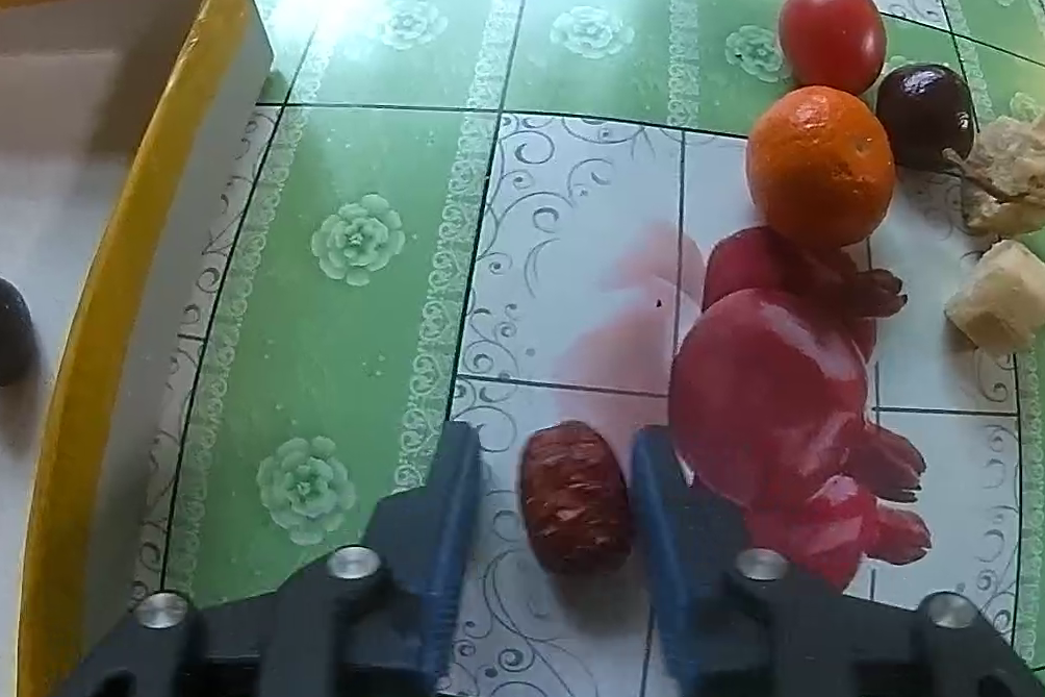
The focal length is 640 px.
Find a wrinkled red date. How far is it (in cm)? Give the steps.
Position in the image: (574, 498)
Edges: (561, 422), (585, 572)
Apparent size = sqrt((585 - 561)^2 + (572 - 422)^2) = 152 px
Real size: about 2.8 cm
Depth = focal length * real size / apparent size = 640 * 2.8 / 152 = 11.8 cm
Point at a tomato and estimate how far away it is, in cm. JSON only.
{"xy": [829, 19], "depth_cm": 14.3}
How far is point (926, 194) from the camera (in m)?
0.154
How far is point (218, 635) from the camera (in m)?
0.066
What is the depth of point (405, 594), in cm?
7.5
